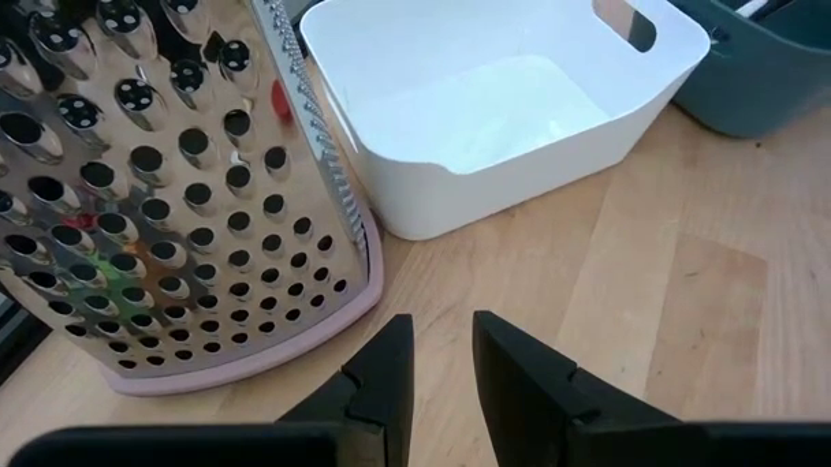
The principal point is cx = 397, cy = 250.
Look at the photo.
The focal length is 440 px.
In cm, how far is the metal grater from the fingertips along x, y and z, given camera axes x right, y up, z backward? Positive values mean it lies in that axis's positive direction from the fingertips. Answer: (-8.0, 2.8, -2.1)
